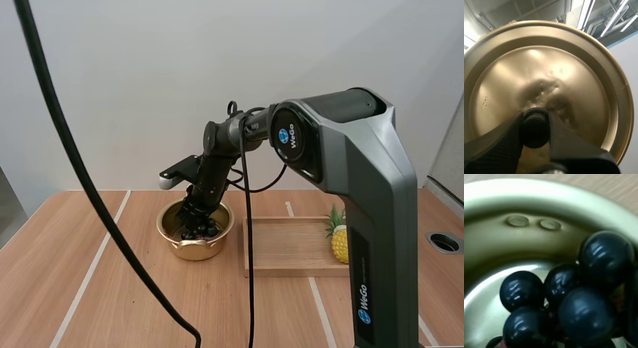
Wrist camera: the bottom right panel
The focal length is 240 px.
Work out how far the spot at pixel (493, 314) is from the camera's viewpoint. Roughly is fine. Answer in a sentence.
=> From where the picture was taken, the spot at pixel (493, 314) is about 6 inches away.
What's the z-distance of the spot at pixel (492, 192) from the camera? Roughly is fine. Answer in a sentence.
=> From where the picture was taken, the spot at pixel (492, 192) is about 4 inches away.
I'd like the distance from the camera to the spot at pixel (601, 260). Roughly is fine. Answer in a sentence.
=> The camera's distance to the spot at pixel (601, 260) comes out to 3 inches.
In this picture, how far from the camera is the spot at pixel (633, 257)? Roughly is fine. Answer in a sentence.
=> The picture puts the spot at pixel (633, 257) at a depth of 3 inches.
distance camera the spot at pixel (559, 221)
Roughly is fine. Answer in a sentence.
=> Measured from the camera, the spot at pixel (559, 221) is 4 inches away.
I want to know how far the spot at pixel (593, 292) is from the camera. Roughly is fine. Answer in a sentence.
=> The camera depth at the spot at pixel (593, 292) is 3 inches.
